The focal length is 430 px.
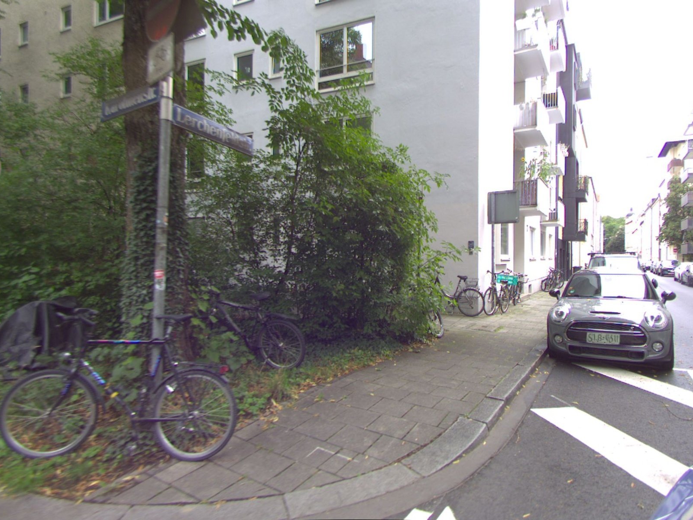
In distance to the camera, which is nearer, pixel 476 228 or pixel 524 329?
pixel 524 329

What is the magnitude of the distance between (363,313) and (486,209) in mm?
5718

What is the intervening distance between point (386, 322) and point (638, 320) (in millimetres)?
3704

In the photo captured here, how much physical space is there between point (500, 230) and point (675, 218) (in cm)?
6743

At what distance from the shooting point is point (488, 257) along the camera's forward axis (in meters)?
11.6

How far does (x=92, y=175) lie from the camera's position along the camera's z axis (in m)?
5.96

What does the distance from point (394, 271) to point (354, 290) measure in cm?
160

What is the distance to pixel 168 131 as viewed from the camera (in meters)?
4.28

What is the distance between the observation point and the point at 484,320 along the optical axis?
9889mm

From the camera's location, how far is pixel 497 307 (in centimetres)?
1100

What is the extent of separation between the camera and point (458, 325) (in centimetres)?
908

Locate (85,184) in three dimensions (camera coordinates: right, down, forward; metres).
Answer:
(-3.56, -0.99, 5.96)

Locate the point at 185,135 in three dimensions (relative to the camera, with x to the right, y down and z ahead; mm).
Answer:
(-1635, -1217, 4416)

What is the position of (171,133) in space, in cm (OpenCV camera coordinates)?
(-173, -121, 429)

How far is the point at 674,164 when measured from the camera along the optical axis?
6457 cm

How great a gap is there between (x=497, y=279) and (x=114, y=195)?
48.2 feet

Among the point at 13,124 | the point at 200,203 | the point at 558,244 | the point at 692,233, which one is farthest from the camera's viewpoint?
the point at 692,233

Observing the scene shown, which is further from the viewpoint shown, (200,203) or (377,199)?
(200,203)

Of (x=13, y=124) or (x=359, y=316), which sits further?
(x=13, y=124)

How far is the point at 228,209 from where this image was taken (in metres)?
6.62

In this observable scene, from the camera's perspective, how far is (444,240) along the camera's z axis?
11.3m

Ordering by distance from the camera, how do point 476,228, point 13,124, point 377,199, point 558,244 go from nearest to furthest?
1. point 377,199
2. point 13,124
3. point 476,228
4. point 558,244

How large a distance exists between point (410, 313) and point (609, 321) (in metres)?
3.02
